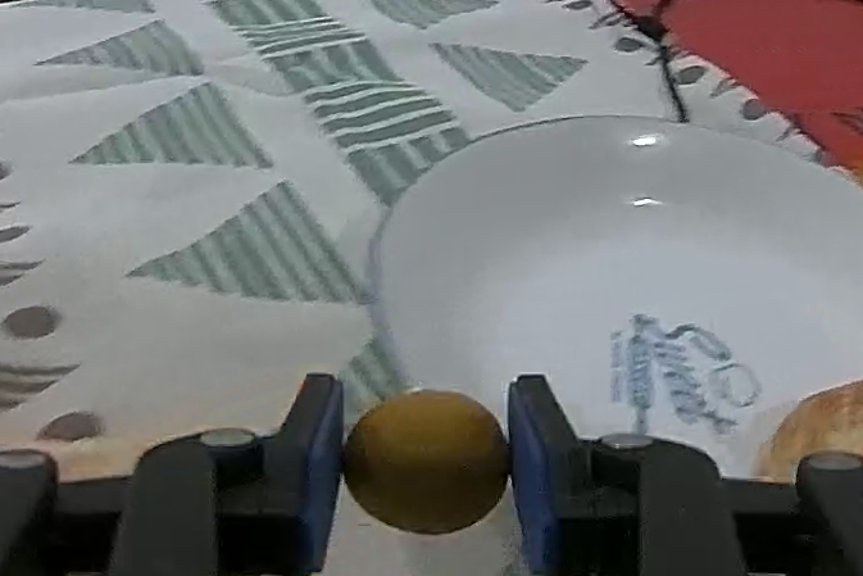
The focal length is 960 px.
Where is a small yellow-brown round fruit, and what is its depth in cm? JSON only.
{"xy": [428, 458], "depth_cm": 12.7}
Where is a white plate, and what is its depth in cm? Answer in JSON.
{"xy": [721, 273], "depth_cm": 32.6}
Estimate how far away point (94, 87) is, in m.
0.396
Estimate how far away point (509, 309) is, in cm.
29.6
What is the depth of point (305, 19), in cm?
48.0
